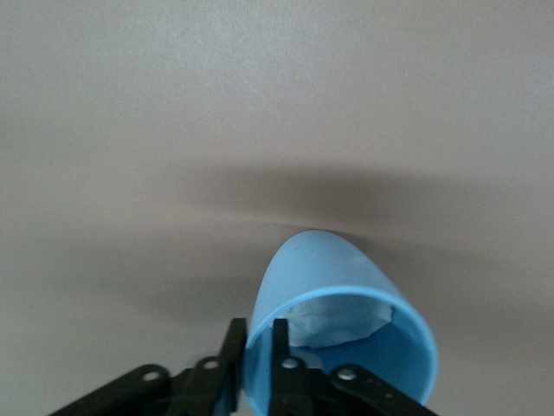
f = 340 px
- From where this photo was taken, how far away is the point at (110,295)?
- ~24.9 cm
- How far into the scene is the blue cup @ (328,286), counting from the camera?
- ~13.2 cm
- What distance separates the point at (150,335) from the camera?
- ~25.8 cm
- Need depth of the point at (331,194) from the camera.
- ~21.9 cm
